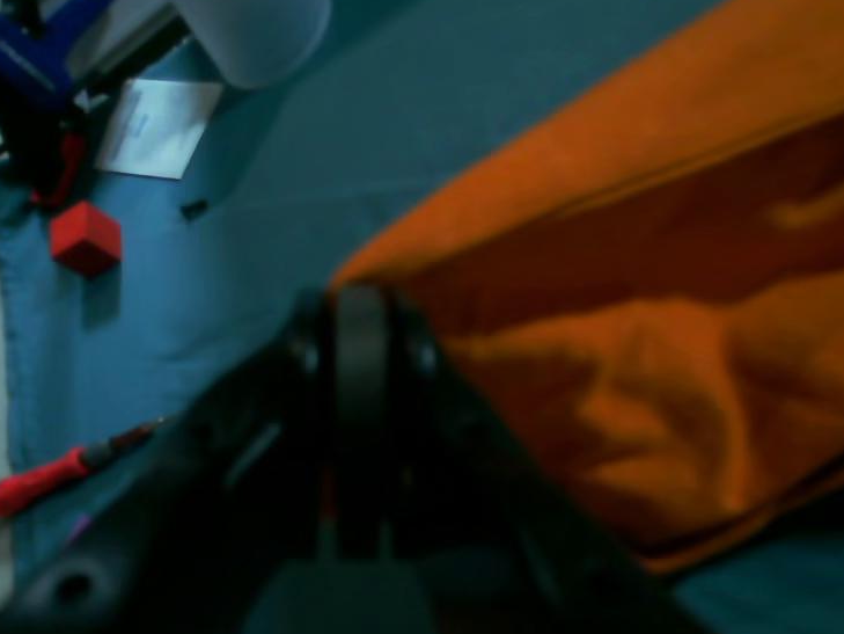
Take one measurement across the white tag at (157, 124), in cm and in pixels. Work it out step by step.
Real span ≈ 6.9 cm
Edge pixels: (136, 174), (177, 81)
Span in the image = sqrt((177 - 136)^2 + (174 - 81)^2) = 102 px
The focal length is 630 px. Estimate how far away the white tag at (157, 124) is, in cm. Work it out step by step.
Distance = focal length * real span / span in the image = 630 * 6.9 / 102 = 42.6 cm
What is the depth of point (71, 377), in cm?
37.9
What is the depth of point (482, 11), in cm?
32.6
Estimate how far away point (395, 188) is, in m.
0.315
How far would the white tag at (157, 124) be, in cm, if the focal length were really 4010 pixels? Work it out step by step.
Distance = focal length * real span / span in the image = 4010 * 6.9 / 102 = 271.3 cm
